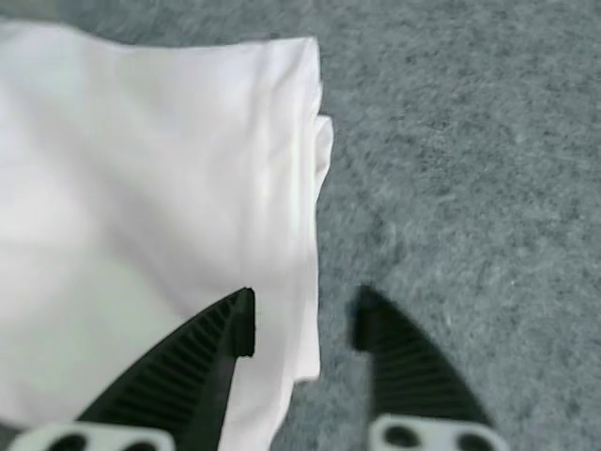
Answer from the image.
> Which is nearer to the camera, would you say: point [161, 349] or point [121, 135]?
Point [161, 349] is closer to the camera.
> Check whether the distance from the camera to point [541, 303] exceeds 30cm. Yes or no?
No.
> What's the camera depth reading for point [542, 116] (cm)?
The depth is 18.9cm.
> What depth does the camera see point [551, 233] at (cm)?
I'd estimate 17.4cm.
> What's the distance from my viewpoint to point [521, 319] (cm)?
I'd say 16.5cm.
